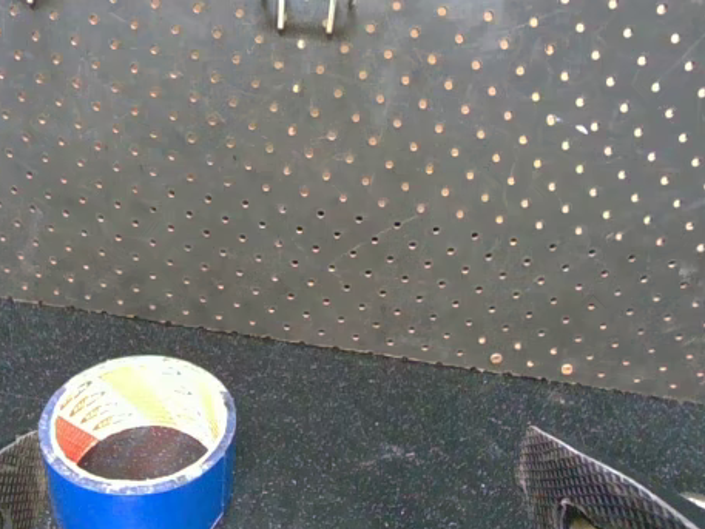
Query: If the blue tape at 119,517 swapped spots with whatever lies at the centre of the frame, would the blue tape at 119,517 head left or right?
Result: Right
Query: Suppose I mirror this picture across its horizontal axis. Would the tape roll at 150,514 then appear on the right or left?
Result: Left
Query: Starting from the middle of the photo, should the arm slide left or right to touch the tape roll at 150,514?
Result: Left
